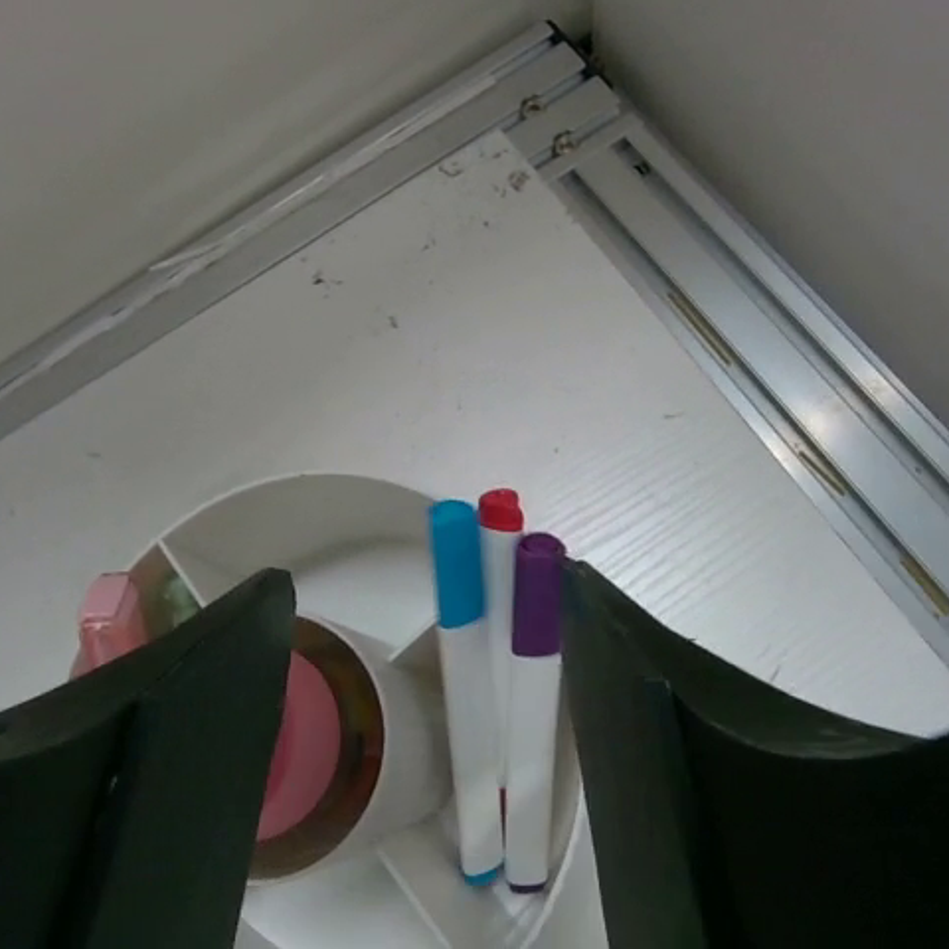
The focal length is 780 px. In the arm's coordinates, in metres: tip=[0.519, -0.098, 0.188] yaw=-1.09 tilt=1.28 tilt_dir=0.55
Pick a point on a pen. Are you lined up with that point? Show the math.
Pen: pixel (455, 524)
Spot straight below the gripper: (473, 631)
Error right in the picture: about -0.001 m
Error up in the picture: about 0.023 m
Picture right, in the arm's axes = (cos(yaw), sin(yaw)) = (cos(-1.09), sin(-1.09)) = (0.462, -0.887)
Picture up, in the arm's axes = (-sin(yaw), cos(yaw)) = (0.887, 0.462)
Move = error right * picture right + error up * picture up = -0.001 * (0.462, -0.887) + 0.023 * (0.887, 0.462) = (0.020, 0.012) m
New position = tip + move = (0.519, -0.098) + (0.020, 0.012) = (0.539, -0.086) m
Length of the move = sqrt(0.020^2 + 0.012^2) = 0.023 m
Lined up (within 0.02 m)? 0.023 >= 0.02, so no
